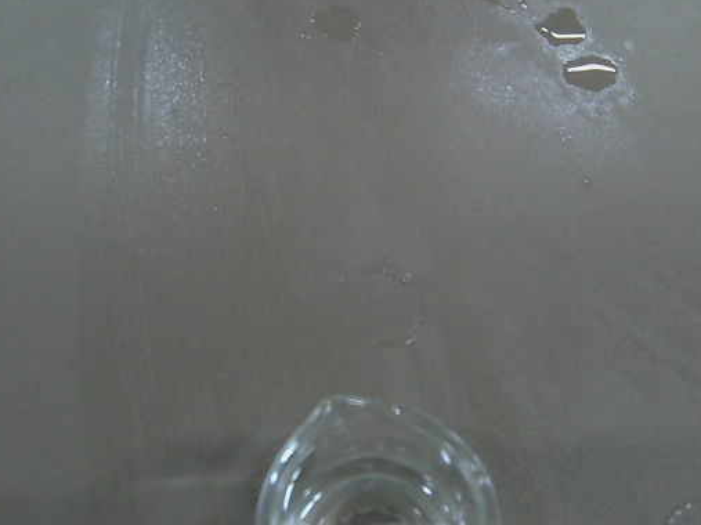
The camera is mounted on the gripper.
(1) How far away does pixel (187,210) sit from the point where this was shot?
Solution: 249mm
(2) I want the one farther from the camera, pixel (11,93) or pixel (495,460).
Solution: Pixel (11,93)
(3) Next: depth of pixel (347,76) minus depth of pixel (60,405).
Solution: 83mm
(4) camera to pixel (398,116) distance pls
Solution: 276mm
(5) please estimate depth for pixel (389,239)
Solution: 242mm
(6) If you measured straight from pixel (60,405) to pixel (347,76) with a ruler, what would you get?
Solution: 180mm
